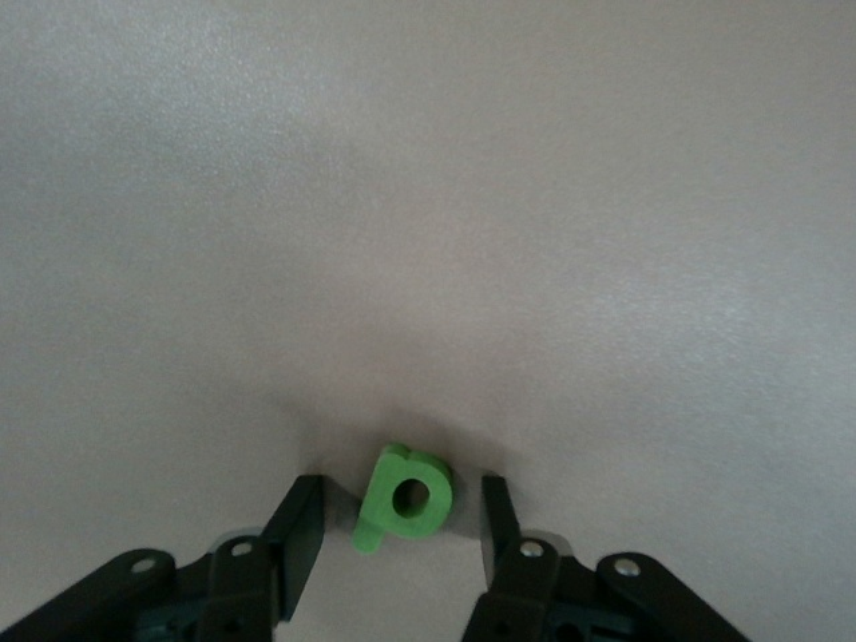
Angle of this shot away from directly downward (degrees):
7
